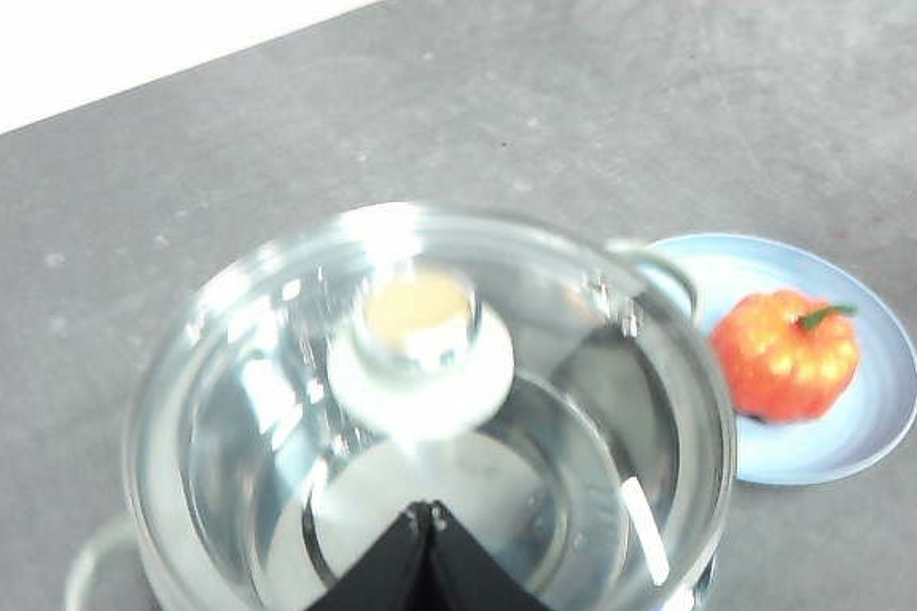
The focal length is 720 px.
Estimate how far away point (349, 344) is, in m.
0.270
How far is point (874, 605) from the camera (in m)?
0.372
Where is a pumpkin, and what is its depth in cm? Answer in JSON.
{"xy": [784, 350], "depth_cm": 40.1}
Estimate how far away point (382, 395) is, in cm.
25.5
